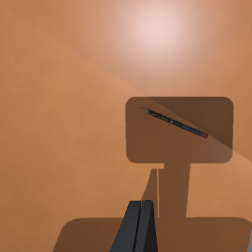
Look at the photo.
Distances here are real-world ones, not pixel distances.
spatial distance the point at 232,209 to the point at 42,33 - 41 cm
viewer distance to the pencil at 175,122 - 41 cm
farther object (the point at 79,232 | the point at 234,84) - the point at 79,232
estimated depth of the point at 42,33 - 41 cm
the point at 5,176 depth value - 48 cm
